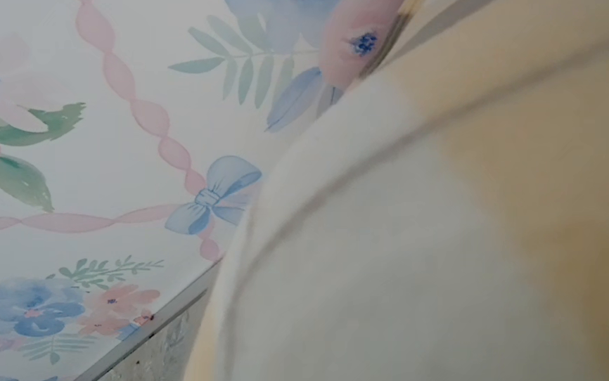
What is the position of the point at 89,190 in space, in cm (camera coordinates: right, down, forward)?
(-22.8, -0.3, 51.3)

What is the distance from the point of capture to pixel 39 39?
1.202 feet

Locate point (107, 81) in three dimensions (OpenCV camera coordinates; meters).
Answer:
(-0.173, -0.091, 0.412)

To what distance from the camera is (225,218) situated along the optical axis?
0.601 metres

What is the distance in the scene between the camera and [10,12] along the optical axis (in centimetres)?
34.4

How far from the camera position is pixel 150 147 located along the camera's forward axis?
1.587 feet

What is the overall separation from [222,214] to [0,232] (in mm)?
237

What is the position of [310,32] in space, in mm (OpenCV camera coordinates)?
(5, -136, 419)

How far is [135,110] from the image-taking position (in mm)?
444

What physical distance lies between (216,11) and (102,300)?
458 millimetres

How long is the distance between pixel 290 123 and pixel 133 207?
0.203 meters

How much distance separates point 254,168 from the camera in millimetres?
543

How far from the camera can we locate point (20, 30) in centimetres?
35.8

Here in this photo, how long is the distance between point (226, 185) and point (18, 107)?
0.221m

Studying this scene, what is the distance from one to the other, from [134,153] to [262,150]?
13.2cm

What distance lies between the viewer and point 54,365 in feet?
2.630

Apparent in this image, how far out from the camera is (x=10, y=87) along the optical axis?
1.296 ft
